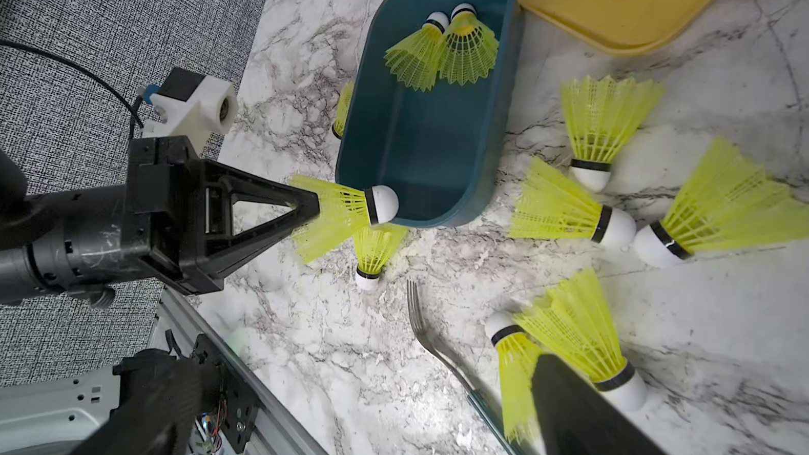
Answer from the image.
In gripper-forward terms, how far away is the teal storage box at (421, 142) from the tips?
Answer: About 30.7 cm.
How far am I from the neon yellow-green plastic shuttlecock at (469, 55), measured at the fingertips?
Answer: About 33.3 cm.
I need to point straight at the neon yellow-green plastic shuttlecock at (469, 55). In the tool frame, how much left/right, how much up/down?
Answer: 10.7 cm to the right, 4.2 cm up.
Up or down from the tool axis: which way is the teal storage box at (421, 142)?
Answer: Down.
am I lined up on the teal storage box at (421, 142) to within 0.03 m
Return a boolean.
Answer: False
